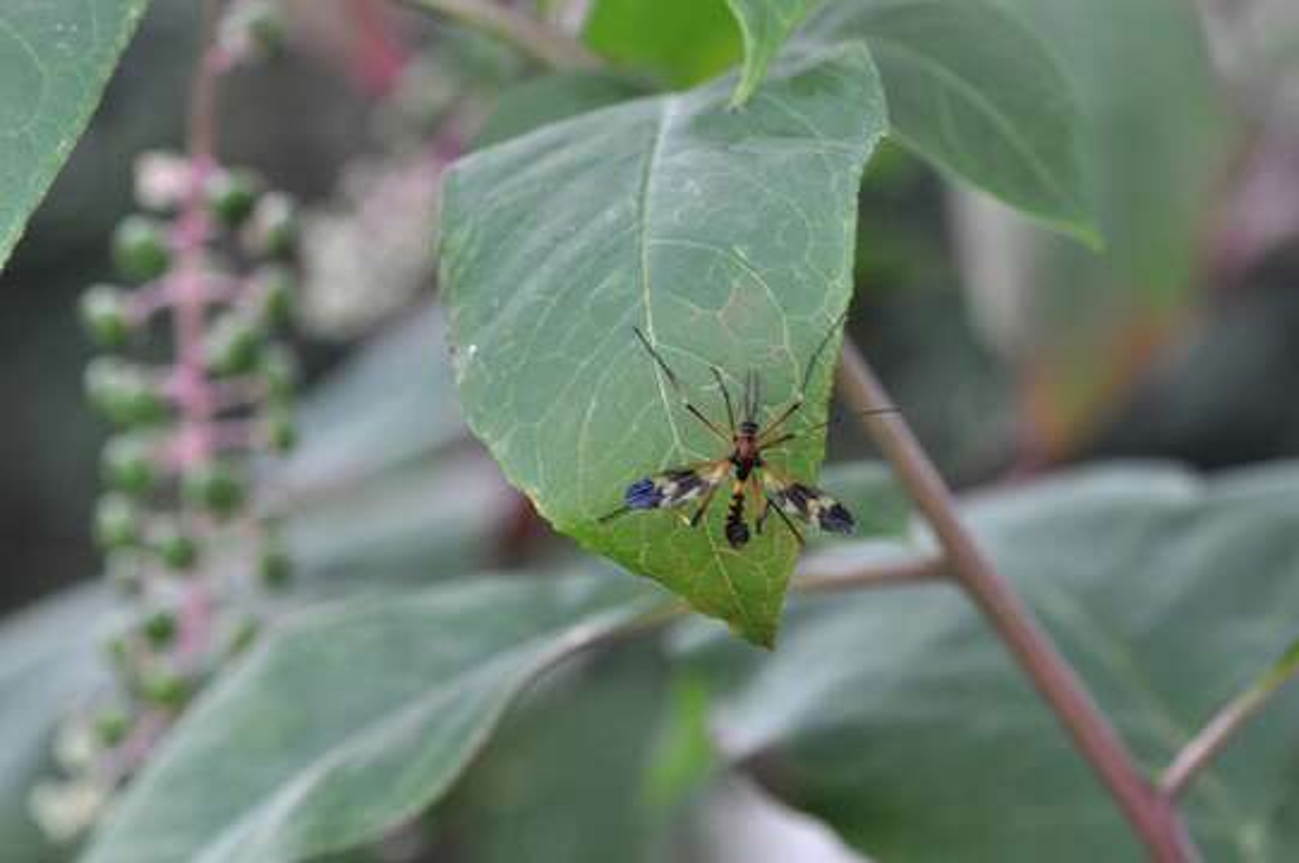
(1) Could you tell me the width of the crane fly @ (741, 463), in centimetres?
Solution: 2.5cm.
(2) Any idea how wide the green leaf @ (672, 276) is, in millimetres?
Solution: 58mm.
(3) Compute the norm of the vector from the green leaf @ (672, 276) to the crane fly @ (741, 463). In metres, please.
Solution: 0.022m.
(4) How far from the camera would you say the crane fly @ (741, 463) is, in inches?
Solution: 13.2in.
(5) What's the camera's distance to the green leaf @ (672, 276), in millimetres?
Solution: 336mm.
